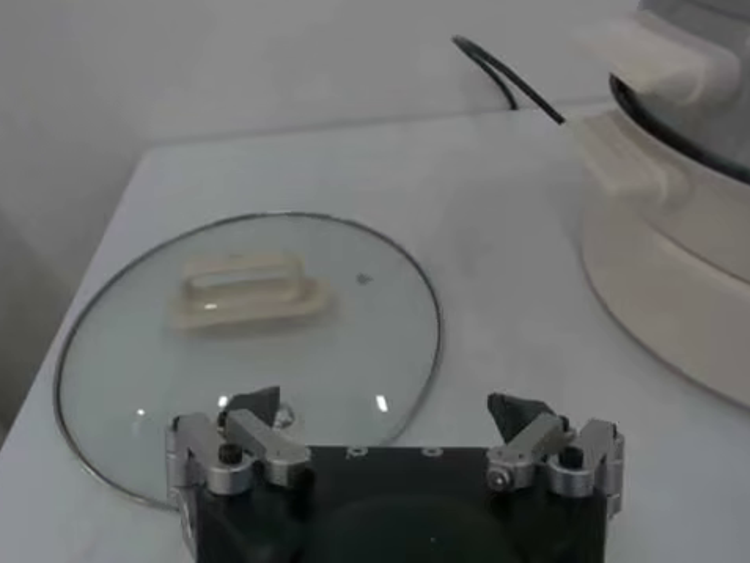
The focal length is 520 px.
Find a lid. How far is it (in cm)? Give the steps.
Position in the image: (283, 301)
Edges: (55, 400), (434, 296)
Apparent size = √((434 − 55)² + (400 − 296)²) = 393 px
Actual size ≈ 28.4 cm
Depth = focal length × actual size ÷ apparent size = 520 × 28.4 ÷ 393 = 37.6 cm
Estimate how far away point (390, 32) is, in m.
0.575
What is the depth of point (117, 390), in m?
0.353
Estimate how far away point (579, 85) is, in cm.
64.1
